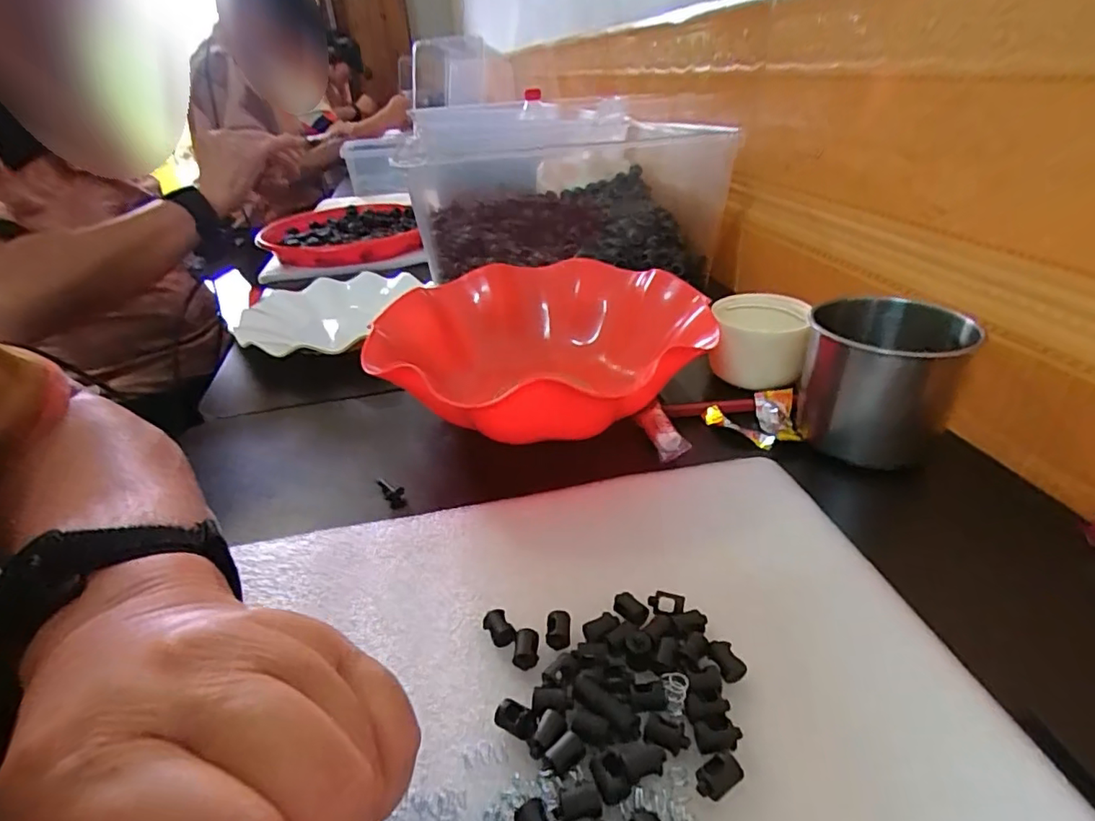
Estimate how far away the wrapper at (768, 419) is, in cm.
36.2
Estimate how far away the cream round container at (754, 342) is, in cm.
38.7
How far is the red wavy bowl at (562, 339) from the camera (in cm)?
39.3
